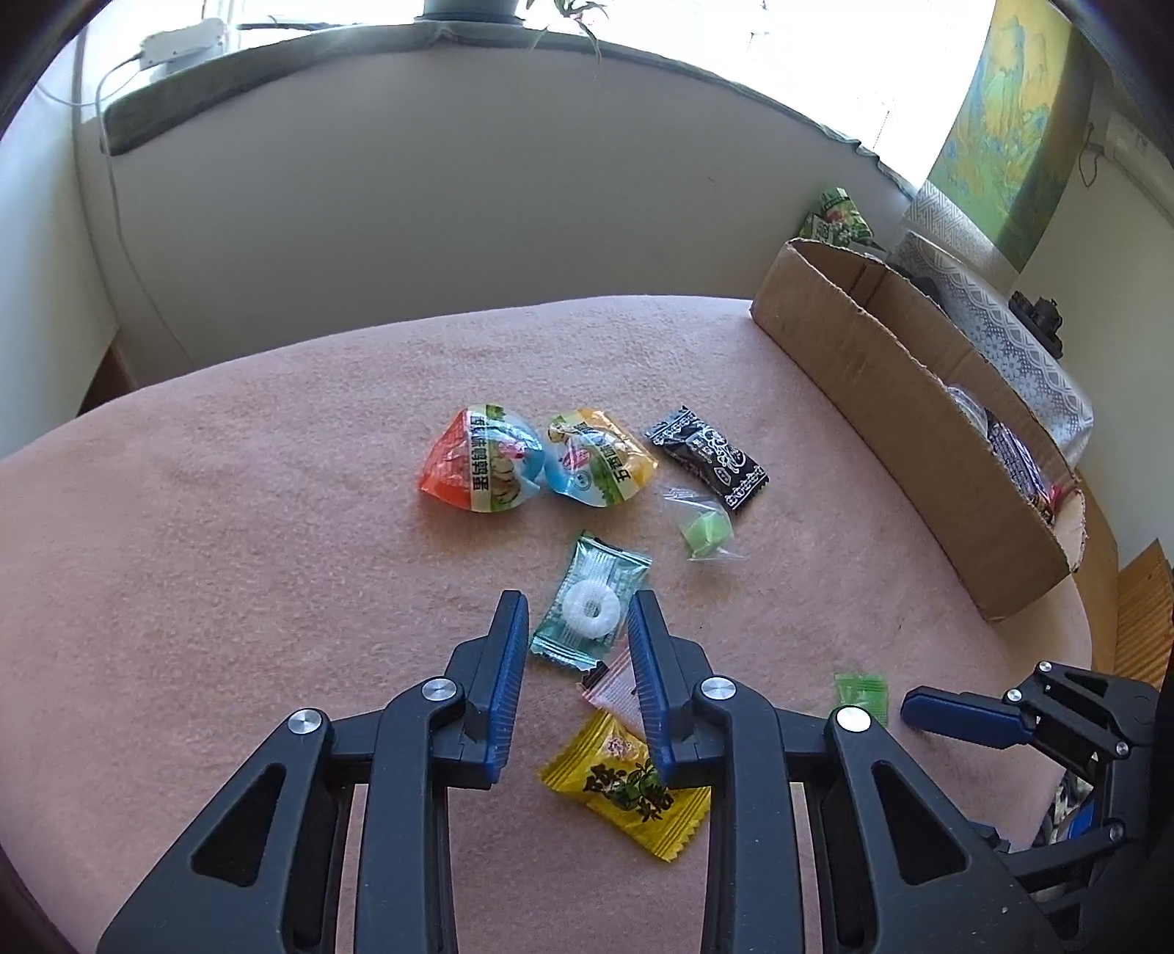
If this image were displayed mirrored, would the part of the cardboard box at x=866, y=336 show up on the left or right half?
left
In which direction, left or right, would the pink table cloth at x=226, y=551 travel across the frame if it were brought toward the middle?
right
